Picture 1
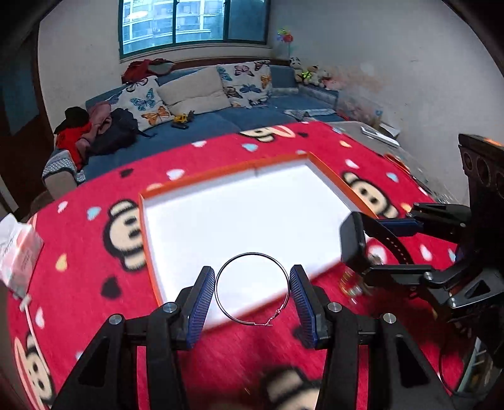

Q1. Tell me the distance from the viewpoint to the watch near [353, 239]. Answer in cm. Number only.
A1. 13.3

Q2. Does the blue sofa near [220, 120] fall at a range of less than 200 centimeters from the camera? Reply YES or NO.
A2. YES

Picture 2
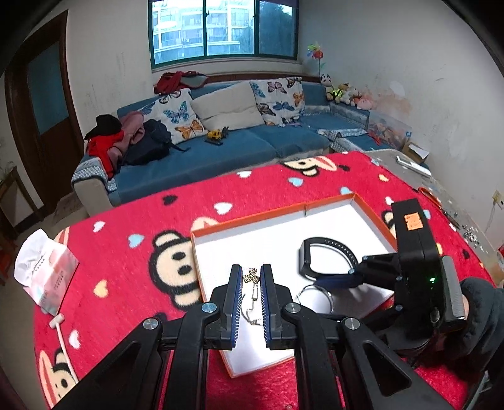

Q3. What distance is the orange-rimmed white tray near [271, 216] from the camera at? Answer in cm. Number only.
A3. 29.2

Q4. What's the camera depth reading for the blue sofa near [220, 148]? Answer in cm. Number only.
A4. 122.7

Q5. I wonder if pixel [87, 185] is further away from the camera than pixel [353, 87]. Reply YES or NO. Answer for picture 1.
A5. NO

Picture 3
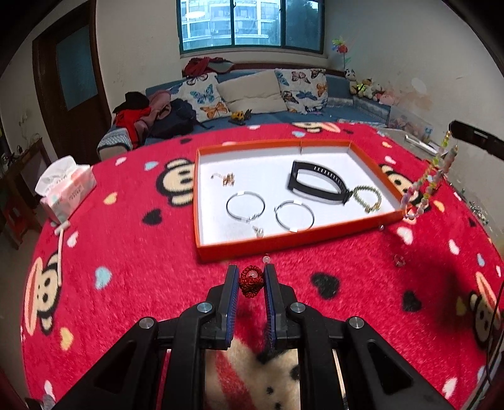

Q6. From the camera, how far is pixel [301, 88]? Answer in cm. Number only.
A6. 152.0

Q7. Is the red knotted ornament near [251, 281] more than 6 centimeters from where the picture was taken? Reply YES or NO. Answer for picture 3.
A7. YES

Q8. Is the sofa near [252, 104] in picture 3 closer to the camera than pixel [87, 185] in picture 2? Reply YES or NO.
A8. NO

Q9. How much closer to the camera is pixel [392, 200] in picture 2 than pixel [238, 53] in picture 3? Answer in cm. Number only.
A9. 134.8

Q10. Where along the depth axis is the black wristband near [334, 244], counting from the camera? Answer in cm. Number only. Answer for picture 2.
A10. 26.8

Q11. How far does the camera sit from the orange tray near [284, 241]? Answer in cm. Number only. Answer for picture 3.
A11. 19.4

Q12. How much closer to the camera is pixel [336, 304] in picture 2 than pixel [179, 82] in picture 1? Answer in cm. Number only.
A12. 101.4

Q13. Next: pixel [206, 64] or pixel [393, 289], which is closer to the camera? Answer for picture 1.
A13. pixel [393, 289]

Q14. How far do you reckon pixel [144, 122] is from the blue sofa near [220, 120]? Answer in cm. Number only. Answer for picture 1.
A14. 57.6

